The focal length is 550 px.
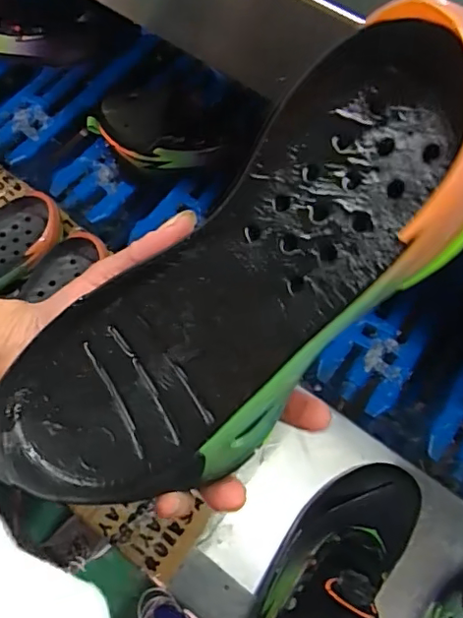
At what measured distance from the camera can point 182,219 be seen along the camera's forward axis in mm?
239

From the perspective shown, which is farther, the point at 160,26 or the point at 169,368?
the point at 160,26

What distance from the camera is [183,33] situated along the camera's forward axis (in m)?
0.343

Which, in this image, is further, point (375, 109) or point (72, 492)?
point (72, 492)

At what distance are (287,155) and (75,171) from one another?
557mm

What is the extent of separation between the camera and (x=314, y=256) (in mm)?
214

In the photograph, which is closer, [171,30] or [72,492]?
[72,492]

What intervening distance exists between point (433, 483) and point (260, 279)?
0.423 metres

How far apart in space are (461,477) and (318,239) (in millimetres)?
483

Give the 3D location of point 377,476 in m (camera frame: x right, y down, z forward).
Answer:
(0.136, 0.155, 0.518)

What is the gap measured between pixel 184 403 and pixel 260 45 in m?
0.218

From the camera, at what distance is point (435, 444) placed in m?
0.607

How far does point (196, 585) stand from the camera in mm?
506

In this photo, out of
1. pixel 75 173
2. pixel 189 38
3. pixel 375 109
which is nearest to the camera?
pixel 375 109

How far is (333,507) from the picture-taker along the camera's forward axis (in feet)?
1.649

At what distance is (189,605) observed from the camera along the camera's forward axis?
501 millimetres

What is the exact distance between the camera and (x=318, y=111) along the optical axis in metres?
0.210

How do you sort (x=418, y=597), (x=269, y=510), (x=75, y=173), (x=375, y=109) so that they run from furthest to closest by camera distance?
(x=269, y=510), (x=75, y=173), (x=418, y=597), (x=375, y=109)

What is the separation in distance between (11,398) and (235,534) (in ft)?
2.801

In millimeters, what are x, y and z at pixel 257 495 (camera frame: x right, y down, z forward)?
(47, 349, 1036)

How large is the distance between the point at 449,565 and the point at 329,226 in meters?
0.450

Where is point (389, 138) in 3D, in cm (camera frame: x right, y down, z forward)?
(5.9, -6.4, 20.4)

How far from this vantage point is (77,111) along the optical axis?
0.747m
